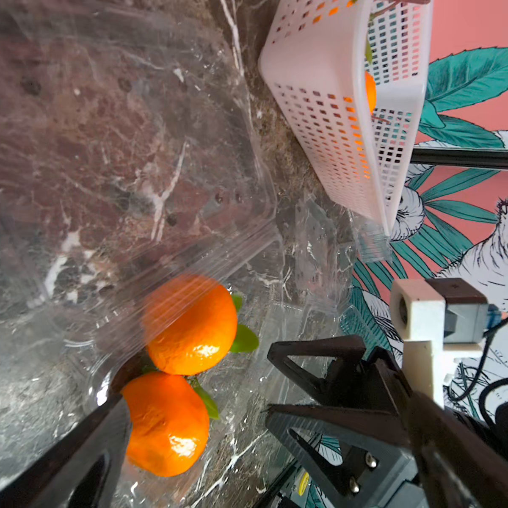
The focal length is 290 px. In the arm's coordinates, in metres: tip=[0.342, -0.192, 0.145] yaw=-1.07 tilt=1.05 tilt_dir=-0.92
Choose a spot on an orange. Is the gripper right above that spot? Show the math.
Orange: pixel (169, 411)
Going straight down, the gripper lands at: (62, 303)
Gap right in the image ≈ 0.020 m
Gap up in the image ≈ -0.062 m
Image right, in the arm's axes = (cos(yaw), sin(yaw)) = (cos(-1.07), sin(-1.07)) = (0.480, -0.877)
Image up, in the arm's axes = (-sin(yaw), cos(yaw)) = (0.877, 0.480)
Move = gap right × image right + gap up × image up = 0.020 × (0.480, -0.877) + (-0.062) × (0.877, 0.480) = (-0.045, -0.047) m
Goal = tip + move = (0.342, -0.192) + (-0.045, -0.047) = (0.297, -0.239) m
Distance to move = √((-0.045)² + (-0.047)²) = 0.065 m
Lined up (within 0.02 m)? 0.065 ≥ 0.02, so no
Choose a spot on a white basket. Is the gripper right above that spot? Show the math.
White basket: pixel (313, 64)
Going straight down, the gripper lands at: (62, 303)
Gap right in the image ≈ 0.165 m
Gap up in the image ≈ 0.129 m
Image right, in the arm's axes = (cos(yaw), sin(yaw)) = (cos(-1.07), sin(-1.07)) = (0.480, -0.877)
Image up, in the arm's axes = (-sin(yaw), cos(yaw)) = (0.877, 0.480)
Move = gap right × image right + gap up × image up = 0.165 × (0.480, -0.877) + 0.129 × (0.877, 0.480) = (0.192, -0.083) m
Goal = tip + move = (0.342, -0.192) + (0.192, -0.083) = (0.534, -0.275) m
Distance to move = √(0.192² + (-0.083)²) = 0.209 m
Lined up (within 0.02 m)? 0.209 ≥ 0.02, so no
